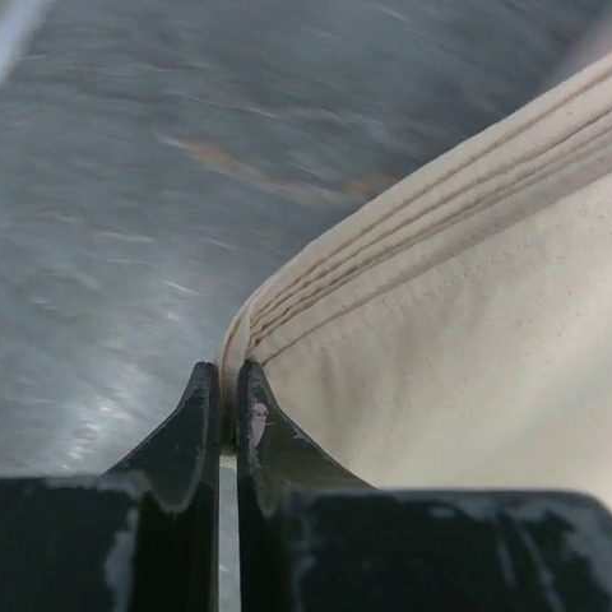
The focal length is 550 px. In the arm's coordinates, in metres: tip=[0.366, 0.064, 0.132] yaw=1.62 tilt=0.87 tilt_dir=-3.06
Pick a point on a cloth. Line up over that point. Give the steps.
Cloth: pixel (505, 338)
Spot straight below the gripper: (242, 341)
Offset right in the image ≈ 0.112 m
Offset up in the image ≈ 0.003 m
Image right, in the arm's axes = (cos(yaw), sin(yaw)) = (cos(1.62), sin(1.62)) = (-0.049, 0.999)
Image up, in the arm's axes = (-sin(yaw), cos(yaw)) = (-0.999, -0.049)
Move = offset right * image right + offset up * image up = 0.112 * (-0.049, 0.999) + 0.003 * (-0.999, -0.049) = (-0.008, 0.112) m
Target = tip + move = (0.366, 0.064) + (-0.008, 0.112) = (0.358, 0.176) m
Length of the move = sqrt((-0.008)^2 + 0.112^2) = 0.112 m
Lined up already (within 0.02 m)? 0.112 >= 0.02, so no
